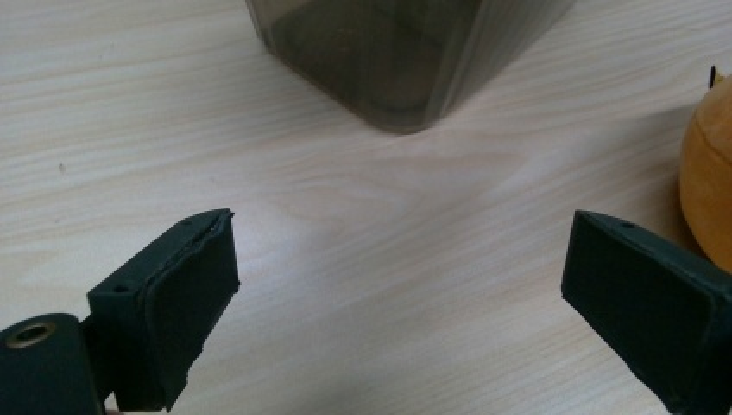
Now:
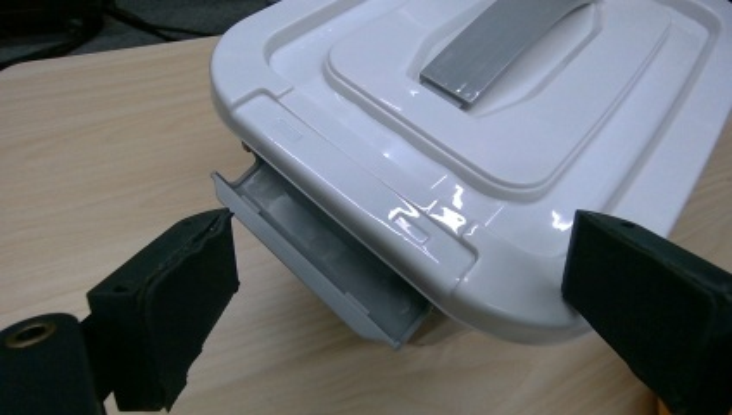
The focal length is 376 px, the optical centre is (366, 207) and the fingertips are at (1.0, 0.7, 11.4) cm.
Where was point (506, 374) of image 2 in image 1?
[494, 165]
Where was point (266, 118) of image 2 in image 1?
out of view
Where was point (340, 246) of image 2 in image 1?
out of view
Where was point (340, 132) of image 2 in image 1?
out of view
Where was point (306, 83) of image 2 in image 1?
out of view
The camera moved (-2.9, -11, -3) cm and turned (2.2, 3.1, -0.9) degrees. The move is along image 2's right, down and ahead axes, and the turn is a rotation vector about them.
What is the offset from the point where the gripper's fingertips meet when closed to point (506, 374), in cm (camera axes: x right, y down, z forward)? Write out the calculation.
Match in image 1: (494, 165)
Lens distortion: small
Corrected for the turn = (494, 165) rotated by (-2.2, -3.1, 0.9) degrees = (472, 182)
Disparity in y = 182 - 374 = -192 px
Pixels from centre = 182 - 207 = -25 px
Depth = (focal length × move down - pixels from centre × move ahead) / disparity = (376 × (-11) - (-25) × (-3)) / (-192) = (-4136 - 75) / (-192) = -4211 / (-192) = 21.9 cm
Right of the camera = (x - centre x) × depth / focal length = (506 - 366) × 21.9 / 376 = 8.2 cm
Down from the camera = (y - centre y) × depth / focal length = (374 - 207) × 21.9 / 376 = 9.7 cm
Offset = (right, down, depth) - fingertips = (8.2, 9.7, 21.9) - (1.0, 0.7, 11.4) = (7.2, 9.0, 10.5) cm
If I closed now, would that point be between the fingertips? no
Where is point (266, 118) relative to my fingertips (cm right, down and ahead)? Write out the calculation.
Match in image 1: out of view, so can't triangulate
Depth by eye ≈ 12.8 cm
Right of the camera = (x - centre x) × depth / focal length = (266 - 366) × 12.8 / 376 = -3.4 cm
Down from the camera = (y - centre y) × depth / focal length = (118 - 207) × 12.8 / 376 = -3.0 cm
Offset = (right, down, depth) - fingertips = (-3.4, -3.0, 12.8) - (1.0, 0.7, 11.4) = (-4.4, -3.7, 1.4) cm
If I closed now, would that point be between the fingertips? no
